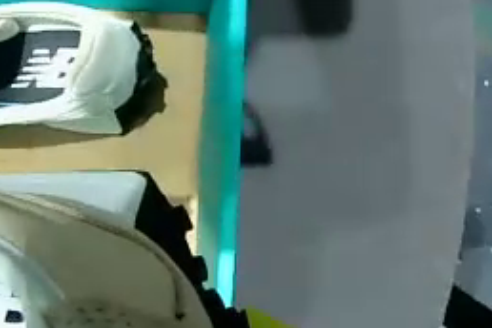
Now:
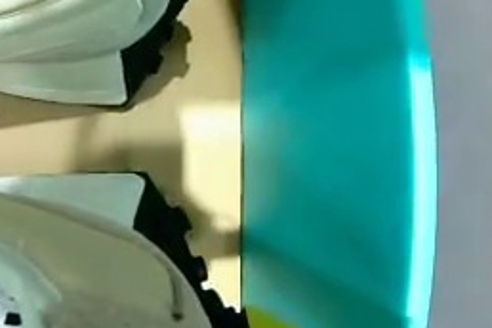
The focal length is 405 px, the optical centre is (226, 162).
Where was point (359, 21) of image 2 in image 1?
[220, 119]
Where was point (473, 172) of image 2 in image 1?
[411, 178]
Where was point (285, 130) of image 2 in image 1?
[209, 161]
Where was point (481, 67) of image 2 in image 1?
[431, 88]
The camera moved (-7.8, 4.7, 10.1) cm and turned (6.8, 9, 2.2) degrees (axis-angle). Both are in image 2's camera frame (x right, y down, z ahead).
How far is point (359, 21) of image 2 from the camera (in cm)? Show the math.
Match in image 1: (220, 119)
Lens distortion: too large to triangulate
Depth by eye: about 11.4 cm
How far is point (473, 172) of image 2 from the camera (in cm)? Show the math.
Match in image 1: (411, 178)
Lens distortion: too large to triangulate
Depth by eye: about 28.5 cm
